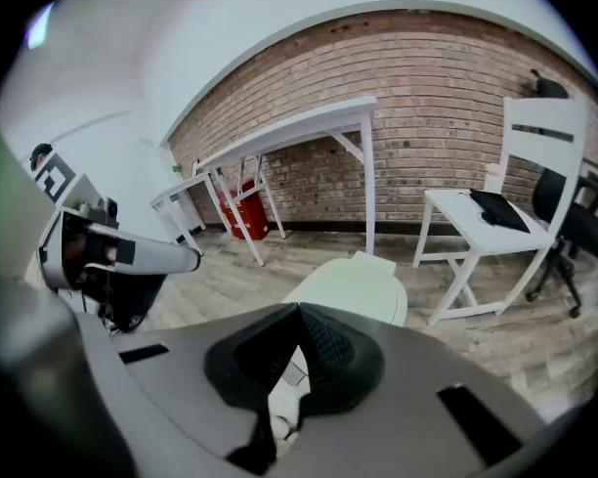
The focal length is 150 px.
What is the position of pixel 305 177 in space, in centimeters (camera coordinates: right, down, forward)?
(4.5, -44.6, 101.2)

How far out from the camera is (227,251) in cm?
134.4

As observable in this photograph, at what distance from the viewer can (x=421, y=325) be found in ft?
1.467

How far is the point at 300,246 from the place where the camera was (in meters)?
1.121

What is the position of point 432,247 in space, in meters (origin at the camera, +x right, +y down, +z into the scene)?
(0.845, 0.065, 0.740)

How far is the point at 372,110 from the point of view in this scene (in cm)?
31.8

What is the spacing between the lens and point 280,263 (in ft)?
3.327

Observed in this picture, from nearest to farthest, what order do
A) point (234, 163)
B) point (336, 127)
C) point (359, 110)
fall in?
point (359, 110) < point (336, 127) < point (234, 163)

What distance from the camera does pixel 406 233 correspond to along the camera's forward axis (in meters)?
0.898

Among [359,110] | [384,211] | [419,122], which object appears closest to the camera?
[359,110]

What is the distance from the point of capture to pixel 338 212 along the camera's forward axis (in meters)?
1.068

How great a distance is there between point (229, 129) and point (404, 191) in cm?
142.9

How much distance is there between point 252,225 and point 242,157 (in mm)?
674

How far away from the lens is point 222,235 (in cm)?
170.8

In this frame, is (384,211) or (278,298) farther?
(384,211)

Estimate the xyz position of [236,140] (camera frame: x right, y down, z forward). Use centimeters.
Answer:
(-52.8, -82.5, 103.8)

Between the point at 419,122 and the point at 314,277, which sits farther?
the point at 419,122

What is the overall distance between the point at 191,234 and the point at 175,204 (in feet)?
1.624

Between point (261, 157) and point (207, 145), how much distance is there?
0.894 meters

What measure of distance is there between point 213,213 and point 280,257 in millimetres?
1350

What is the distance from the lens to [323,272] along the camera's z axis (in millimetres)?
333

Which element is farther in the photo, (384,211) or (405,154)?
(384,211)

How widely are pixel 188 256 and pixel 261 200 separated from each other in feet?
4.151
